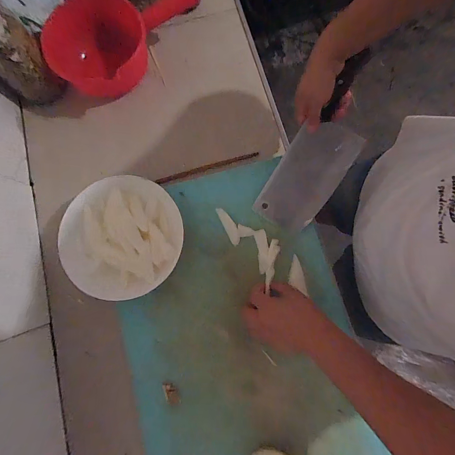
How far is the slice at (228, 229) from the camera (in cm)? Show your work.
Edges: (220, 208), (238, 244)
Real span ≈ 7.0 cm
Span in pixels = √((238 − 220)² + (244 − 208)²) = 40 px
Focal length ≈ 280 px
Distance from the camera = focal length × real span ÷ span in pixels = 280 × 7.0 ÷ 40 = 49.0 cm
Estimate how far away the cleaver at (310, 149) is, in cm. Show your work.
Edges: (370, 51), (258, 214)
Real span ≈ 31.4 cm
Span in pixels = √((370 − 258)² + (214 − 51)²) = 198 px
Distance from the camera = focal length × real span ÷ span in pixels = 280 × 31.4 ÷ 198 = 44.4 cm
